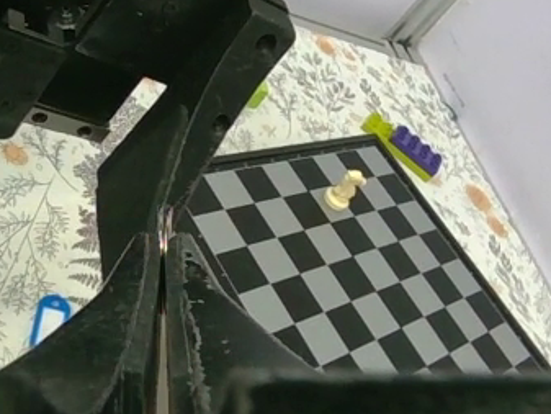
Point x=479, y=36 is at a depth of 98.9 centimeters.
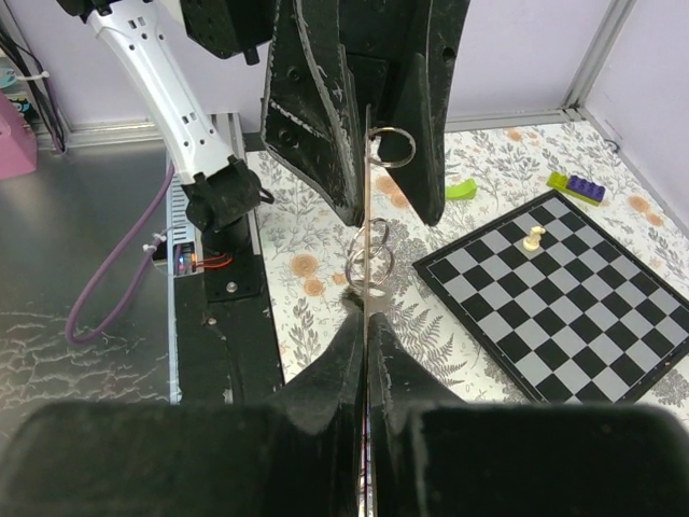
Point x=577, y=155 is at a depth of 86.6 centimeters.
